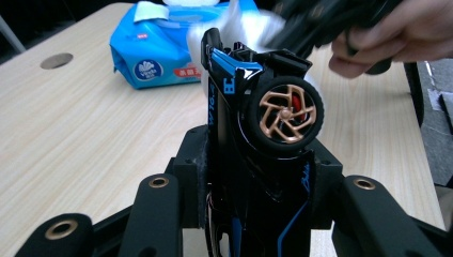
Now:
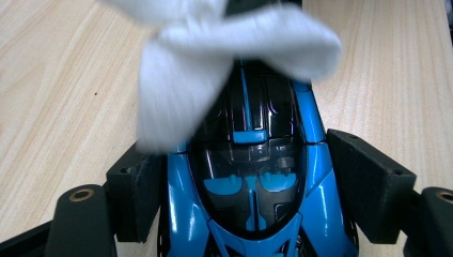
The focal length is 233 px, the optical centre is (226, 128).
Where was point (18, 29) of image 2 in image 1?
[129, 171]
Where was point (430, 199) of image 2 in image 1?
on the gripper
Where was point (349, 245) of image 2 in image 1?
on the gripper
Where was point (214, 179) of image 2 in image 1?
out of view
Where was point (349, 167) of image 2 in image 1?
on the gripper
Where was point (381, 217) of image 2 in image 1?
on the gripper
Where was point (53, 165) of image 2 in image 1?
out of view
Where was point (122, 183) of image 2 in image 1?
on the gripper
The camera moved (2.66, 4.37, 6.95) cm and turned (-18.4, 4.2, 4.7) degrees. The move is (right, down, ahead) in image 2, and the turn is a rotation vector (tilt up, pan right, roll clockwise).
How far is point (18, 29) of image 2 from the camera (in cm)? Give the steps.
In image 1: (129, 171)
Lens distortion: small
Corrected for the turn = (129, 171) rotated by (18.4, -4.2, -4.7) degrees = (110, 104)
Parallax in x = 110 - 18 = 92 px
Pixels from centre = 110 - 226 = -116 px
Depth = (focal length * move right - pixels from centre * move ahead) / parallax = (233 * 2.66 - (-116) * 6.95) / 92 = (619.78 - (-806.2)) / 92 = 1425.98 / 92 = 15.5 cm
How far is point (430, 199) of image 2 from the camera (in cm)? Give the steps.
In image 1: it moves with the camera, so can't triangulate
Depth by eye ≈ 5.5 cm
